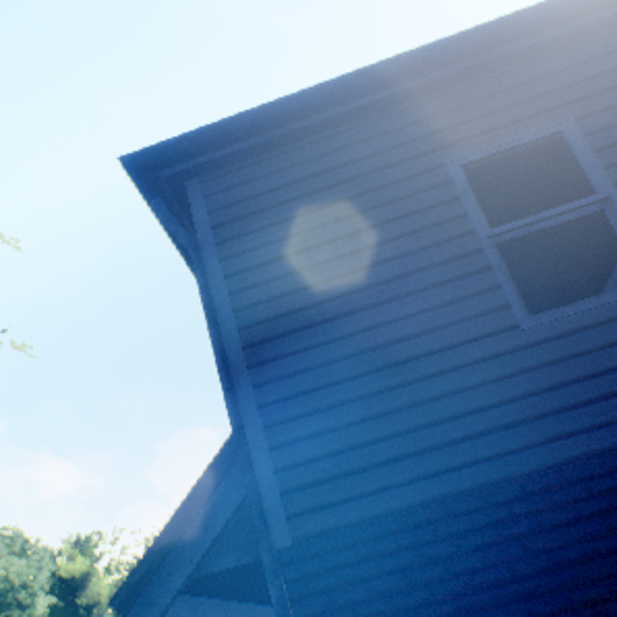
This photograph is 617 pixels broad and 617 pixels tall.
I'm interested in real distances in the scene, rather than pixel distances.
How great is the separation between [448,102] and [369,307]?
1.98 metres

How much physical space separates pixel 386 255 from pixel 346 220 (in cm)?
46

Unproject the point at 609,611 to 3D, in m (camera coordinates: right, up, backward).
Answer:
(1.77, -1.82, -3.99)

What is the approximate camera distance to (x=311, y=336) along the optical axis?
5.07 metres

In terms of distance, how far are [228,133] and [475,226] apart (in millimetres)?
2124

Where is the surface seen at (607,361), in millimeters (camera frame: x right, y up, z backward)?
(2001, -375, -4652)

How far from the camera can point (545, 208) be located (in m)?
8.04

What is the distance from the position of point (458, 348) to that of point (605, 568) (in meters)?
1.66

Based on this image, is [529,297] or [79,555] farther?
[79,555]

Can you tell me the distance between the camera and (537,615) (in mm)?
4032

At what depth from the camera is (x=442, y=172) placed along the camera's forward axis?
18.1 feet

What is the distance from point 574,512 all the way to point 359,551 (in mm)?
1377

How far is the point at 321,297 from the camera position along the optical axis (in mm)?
5198

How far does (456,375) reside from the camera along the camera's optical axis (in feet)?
15.6

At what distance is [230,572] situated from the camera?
4.83 m

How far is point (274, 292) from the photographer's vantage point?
5.28 m

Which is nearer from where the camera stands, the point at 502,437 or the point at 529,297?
the point at 502,437

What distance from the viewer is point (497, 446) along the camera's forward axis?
4508 mm

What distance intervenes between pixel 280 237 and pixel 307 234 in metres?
0.22

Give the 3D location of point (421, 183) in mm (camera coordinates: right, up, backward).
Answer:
(883, 988, -5502)

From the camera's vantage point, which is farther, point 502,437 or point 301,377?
point 301,377

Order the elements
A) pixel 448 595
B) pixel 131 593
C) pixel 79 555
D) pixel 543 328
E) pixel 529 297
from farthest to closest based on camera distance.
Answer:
pixel 79 555 → pixel 529 297 → pixel 543 328 → pixel 131 593 → pixel 448 595

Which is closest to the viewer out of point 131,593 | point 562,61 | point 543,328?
point 131,593
